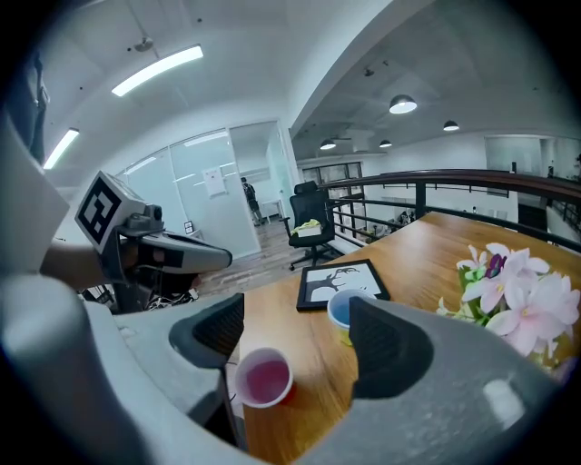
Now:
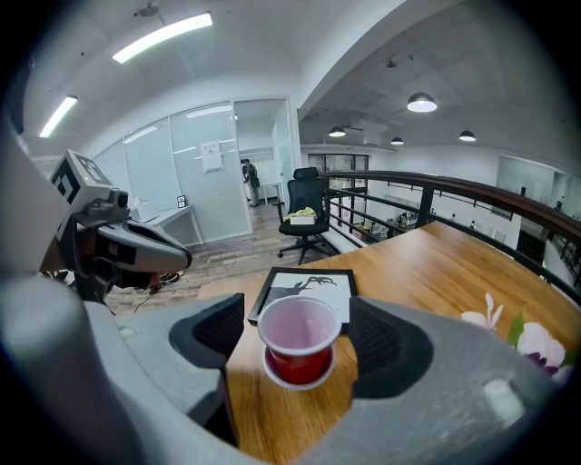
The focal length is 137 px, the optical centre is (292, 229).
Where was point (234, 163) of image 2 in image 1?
[236, 185]
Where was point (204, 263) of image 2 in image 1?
[218, 285]
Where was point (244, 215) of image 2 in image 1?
[251, 234]
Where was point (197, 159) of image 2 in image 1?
[198, 185]
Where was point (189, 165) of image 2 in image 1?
[193, 192]
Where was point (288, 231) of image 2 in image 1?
[297, 243]
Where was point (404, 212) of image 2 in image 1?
[403, 211]
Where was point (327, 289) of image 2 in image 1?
[353, 276]
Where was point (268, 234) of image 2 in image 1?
[275, 251]
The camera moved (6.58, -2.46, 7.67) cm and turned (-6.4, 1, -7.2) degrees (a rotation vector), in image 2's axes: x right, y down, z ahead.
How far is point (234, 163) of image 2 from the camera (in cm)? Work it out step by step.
Same point in image 1: (236, 185)
Lens distortion: too large to triangulate
Depth by eye ≈ 210.5 cm
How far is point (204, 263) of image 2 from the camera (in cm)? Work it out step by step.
Same point in image 1: (218, 285)
Lens distortion: too large to triangulate
Depth by eye ≈ 177.0 cm
